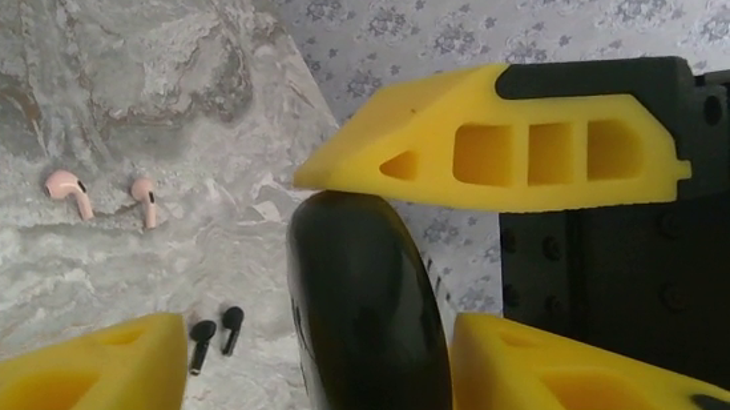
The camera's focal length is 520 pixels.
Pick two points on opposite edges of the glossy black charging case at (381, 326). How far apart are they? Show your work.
Actual size ≈ 2.2 cm
Opposite edges: (299, 341), (439, 317)
Apparent size = sqrt((439 - 299)^2 + (341 - 317)^2) = 142 px
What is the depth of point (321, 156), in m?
0.101
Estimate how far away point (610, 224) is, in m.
0.127
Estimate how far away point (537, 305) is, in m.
0.145
